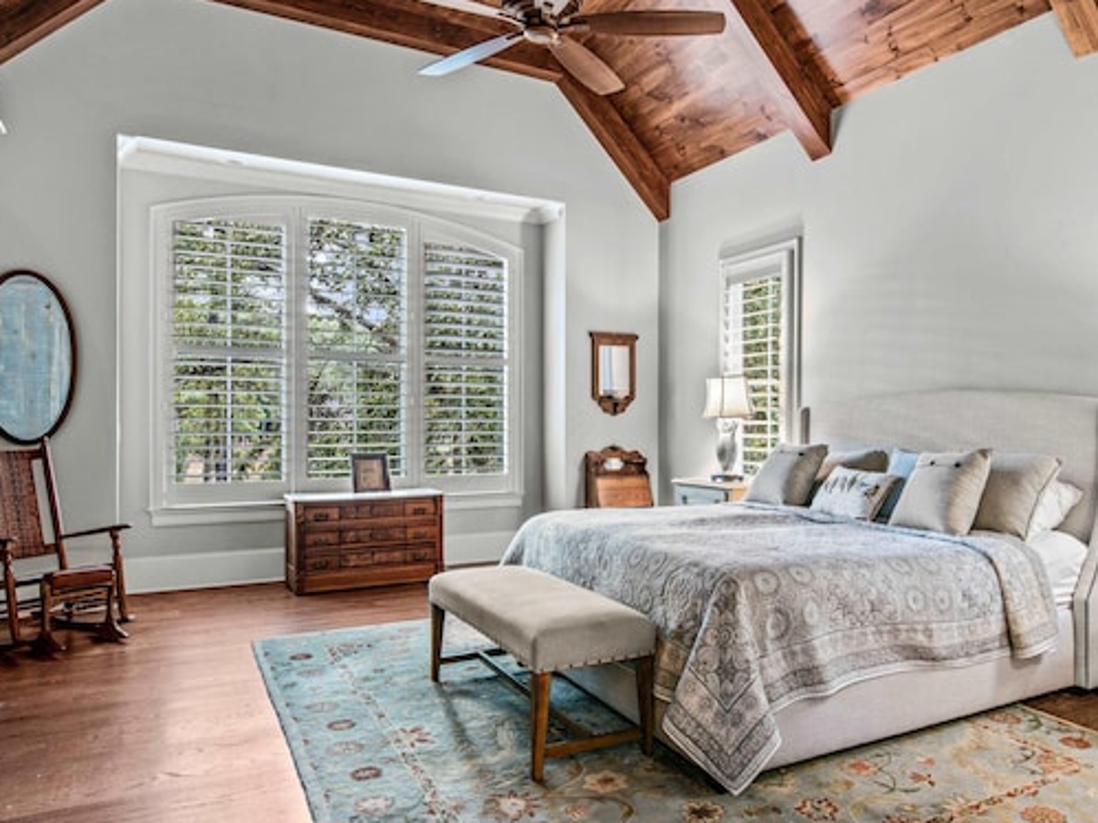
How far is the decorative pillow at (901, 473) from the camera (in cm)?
423.0
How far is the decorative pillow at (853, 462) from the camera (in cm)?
449.6
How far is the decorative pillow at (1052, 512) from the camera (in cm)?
370.7
